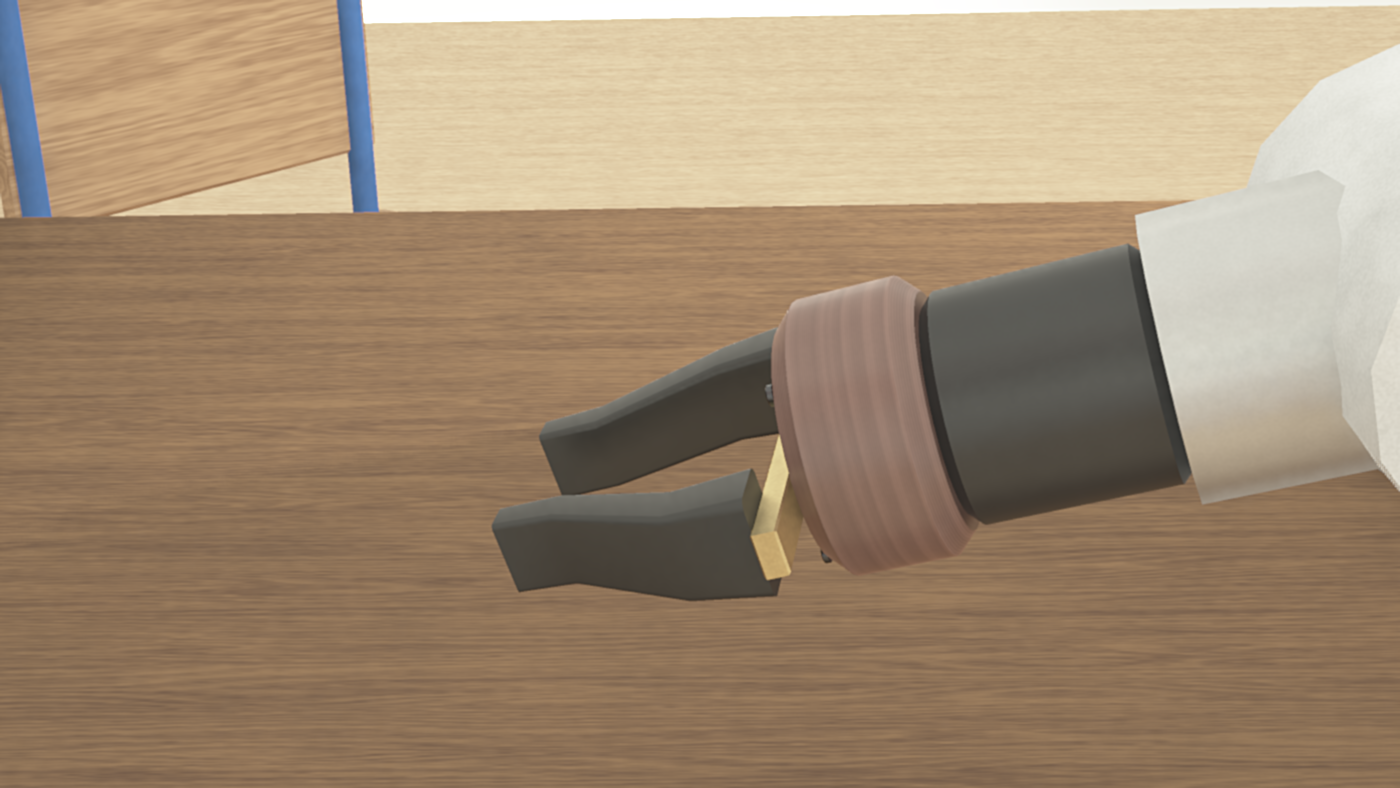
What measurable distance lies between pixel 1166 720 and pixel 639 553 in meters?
0.34

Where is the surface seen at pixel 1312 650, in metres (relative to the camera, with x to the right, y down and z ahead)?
(0.241, 0.101, 0.730)

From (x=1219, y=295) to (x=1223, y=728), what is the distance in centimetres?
33.9

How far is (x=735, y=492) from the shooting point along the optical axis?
0.40m

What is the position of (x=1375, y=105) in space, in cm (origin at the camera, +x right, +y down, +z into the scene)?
(14.6, -6.2, 40.0)

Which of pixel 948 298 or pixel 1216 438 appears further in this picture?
pixel 948 298

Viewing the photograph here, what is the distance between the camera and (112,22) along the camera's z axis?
1.73 meters

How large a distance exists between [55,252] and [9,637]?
53.6 cm

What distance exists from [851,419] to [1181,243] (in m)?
0.08

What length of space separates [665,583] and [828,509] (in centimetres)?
4.0

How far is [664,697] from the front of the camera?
27.82 inches

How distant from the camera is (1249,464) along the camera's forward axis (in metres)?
0.39

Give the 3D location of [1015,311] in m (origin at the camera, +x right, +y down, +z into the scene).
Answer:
(0.069, -0.018, 0.405)

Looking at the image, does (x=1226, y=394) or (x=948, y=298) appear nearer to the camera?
(x=1226, y=394)

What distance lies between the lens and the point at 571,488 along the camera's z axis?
0.48m

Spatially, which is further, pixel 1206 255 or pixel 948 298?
pixel 948 298

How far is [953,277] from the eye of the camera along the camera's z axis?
3.786 feet

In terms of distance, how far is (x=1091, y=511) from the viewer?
0.85 m

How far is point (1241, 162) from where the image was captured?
3.83 m

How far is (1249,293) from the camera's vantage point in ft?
1.25

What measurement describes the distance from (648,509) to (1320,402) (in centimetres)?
14.4
